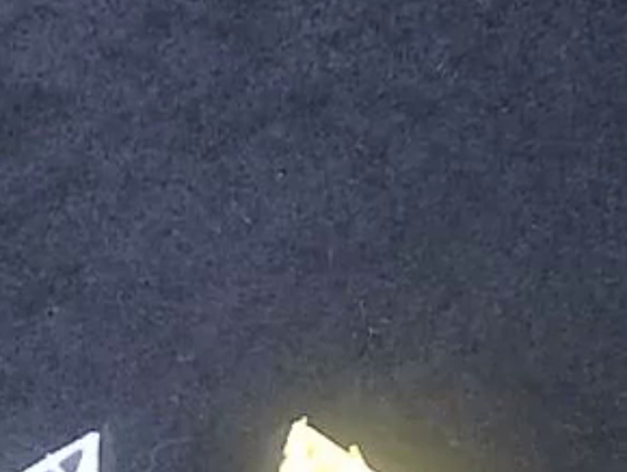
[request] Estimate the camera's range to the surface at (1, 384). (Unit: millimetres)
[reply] ~151 mm
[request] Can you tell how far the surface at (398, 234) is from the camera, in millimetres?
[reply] ~175 mm
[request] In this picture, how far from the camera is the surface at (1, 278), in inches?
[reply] ~6.1 in
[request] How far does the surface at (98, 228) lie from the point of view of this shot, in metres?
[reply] ~0.162 m
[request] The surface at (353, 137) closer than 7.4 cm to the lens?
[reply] no
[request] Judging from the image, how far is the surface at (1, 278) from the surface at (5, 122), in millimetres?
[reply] ~27 mm
